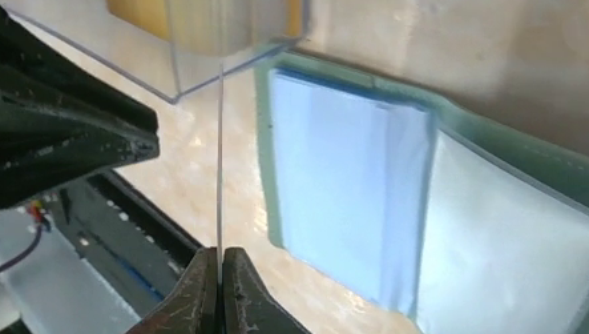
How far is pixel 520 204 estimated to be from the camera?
16.1 cm

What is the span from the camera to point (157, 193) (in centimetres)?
37.7

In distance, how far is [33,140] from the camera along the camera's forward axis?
0.236 meters

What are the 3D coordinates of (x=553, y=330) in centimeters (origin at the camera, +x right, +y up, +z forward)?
(7.2, -4.6, 16.8)

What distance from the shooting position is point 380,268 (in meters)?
0.234

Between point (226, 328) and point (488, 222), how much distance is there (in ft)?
0.343

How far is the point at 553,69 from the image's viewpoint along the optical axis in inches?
6.40

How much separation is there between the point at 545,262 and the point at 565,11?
0.065 metres

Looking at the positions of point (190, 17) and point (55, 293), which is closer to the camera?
point (190, 17)

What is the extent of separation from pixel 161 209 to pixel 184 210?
31 mm

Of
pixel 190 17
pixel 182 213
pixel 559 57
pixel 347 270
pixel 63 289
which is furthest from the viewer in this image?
pixel 63 289

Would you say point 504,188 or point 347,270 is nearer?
point 504,188

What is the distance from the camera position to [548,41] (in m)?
0.160

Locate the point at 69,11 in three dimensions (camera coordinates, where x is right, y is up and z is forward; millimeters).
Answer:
(-143, 99, 354)

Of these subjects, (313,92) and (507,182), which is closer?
(507,182)

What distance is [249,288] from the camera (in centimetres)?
11.1

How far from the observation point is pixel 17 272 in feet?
2.758

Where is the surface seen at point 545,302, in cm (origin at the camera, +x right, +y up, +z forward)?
(6.9, -3.7, 16.4)

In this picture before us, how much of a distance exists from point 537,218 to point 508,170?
0.59 inches

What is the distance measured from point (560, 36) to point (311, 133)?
3.83 inches

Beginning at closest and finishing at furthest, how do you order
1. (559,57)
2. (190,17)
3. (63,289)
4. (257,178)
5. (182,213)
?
(559,57), (190,17), (257,178), (182,213), (63,289)

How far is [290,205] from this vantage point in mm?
258
